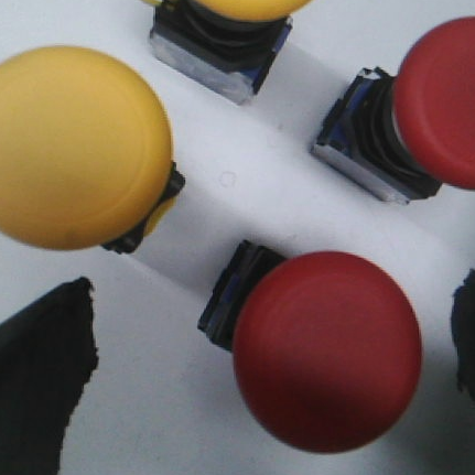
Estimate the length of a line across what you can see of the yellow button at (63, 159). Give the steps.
Physical size ≈ 3.8 cm
Opposite edges: (63, 46), (63, 248)
Size in pixels = 248 − 46 = 202 px
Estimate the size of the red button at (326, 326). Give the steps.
Physical size ≈ 3.8 cm
Opposite edges: (326, 251), (326, 451)
Size in pixels = 451 − 251 = 200 px
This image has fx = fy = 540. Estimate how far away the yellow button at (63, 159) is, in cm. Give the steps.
Distance from the camera = focal length × physical size ÷ size in pixels = 540 × 3.8 ÷ 202 = 10.2 cm
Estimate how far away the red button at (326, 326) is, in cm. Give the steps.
Distance from the camera = focal length × physical size ÷ size in pixels = 540 × 3.8 ÷ 200 = 10.3 cm
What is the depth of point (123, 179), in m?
0.100
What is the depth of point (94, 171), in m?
0.100
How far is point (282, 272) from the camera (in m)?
0.108
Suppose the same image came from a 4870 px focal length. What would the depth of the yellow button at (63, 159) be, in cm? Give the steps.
Distance from the camera = focal length × physical size ÷ size in pixels = 4870 × 3.8 ÷ 202 = 91.6 cm
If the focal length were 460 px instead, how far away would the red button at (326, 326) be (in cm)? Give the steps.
Distance from the camera = focal length × physical size ÷ size in pixels = 460 × 3.8 ÷ 200 = 8.7 cm
